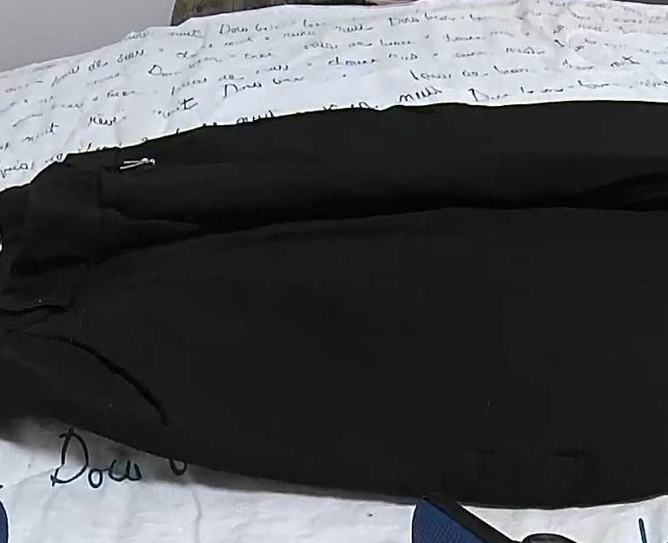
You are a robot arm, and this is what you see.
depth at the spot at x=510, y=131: 14.5 inches
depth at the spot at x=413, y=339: 9.4 inches
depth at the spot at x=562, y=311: 9.9 inches
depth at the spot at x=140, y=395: 8.7 inches
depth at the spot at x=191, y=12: 42.6 inches
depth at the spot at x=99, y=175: 13.8 inches
